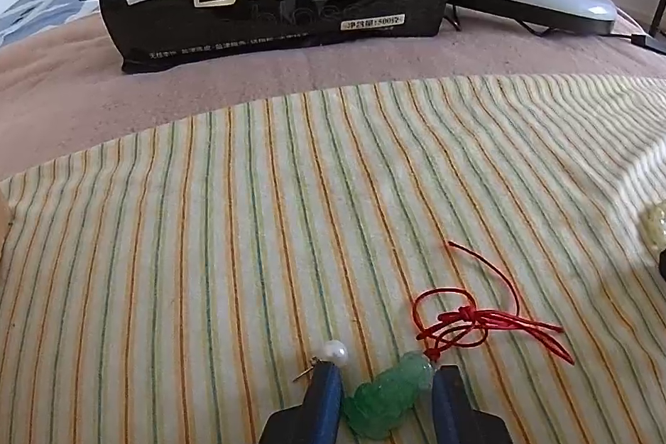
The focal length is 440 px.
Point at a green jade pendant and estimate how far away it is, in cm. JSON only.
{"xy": [379, 403], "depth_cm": 11.2}
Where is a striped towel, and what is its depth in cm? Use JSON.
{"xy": [177, 268], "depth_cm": 14.1}
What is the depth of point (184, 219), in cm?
15.5
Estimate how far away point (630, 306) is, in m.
0.15
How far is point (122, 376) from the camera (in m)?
0.11
